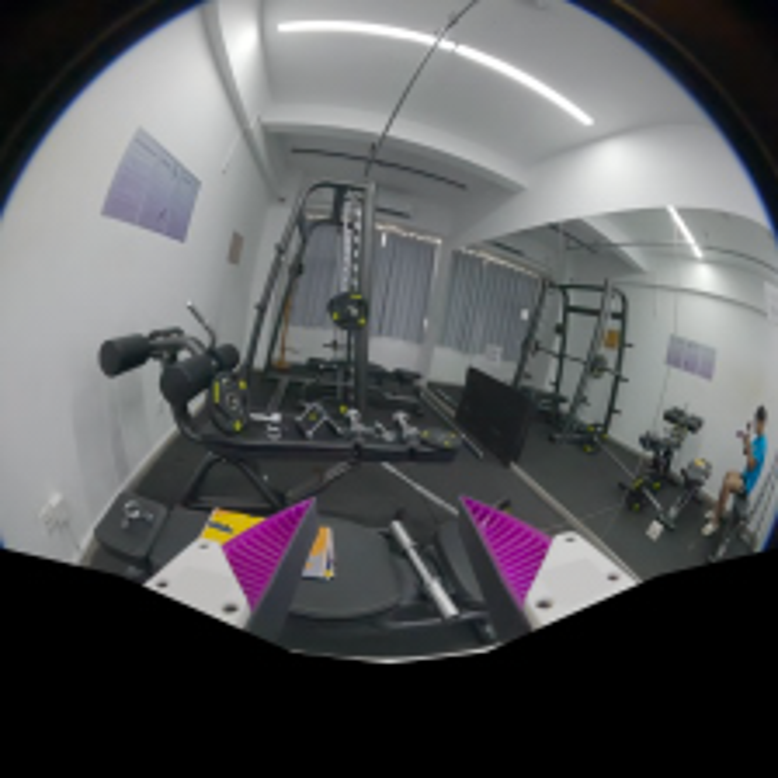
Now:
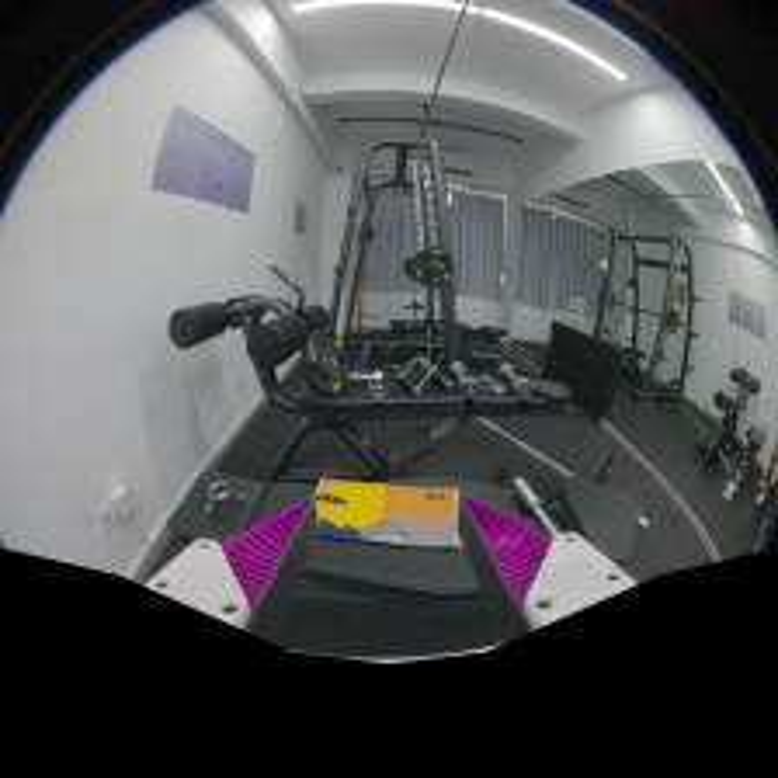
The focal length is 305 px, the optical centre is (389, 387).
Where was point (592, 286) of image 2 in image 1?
[517, 332]
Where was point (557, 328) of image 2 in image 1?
[472, 373]
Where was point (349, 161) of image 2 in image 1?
[292, 193]
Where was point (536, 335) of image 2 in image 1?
[454, 378]
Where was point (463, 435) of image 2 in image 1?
[363, 476]
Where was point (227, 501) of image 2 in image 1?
[139, 520]
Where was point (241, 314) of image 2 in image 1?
[160, 348]
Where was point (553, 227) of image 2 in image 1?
[484, 273]
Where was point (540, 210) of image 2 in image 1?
[473, 255]
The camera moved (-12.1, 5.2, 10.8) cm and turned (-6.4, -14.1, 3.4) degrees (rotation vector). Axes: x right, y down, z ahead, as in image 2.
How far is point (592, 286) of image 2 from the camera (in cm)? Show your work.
In image 1: (517, 332)
Lens distortion: too large to triangulate
Estimated depth ≈ 477.8 cm
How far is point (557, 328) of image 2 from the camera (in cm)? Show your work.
In image 1: (472, 373)
Lens distortion: too large to triangulate
Estimated depth ≈ 313.0 cm
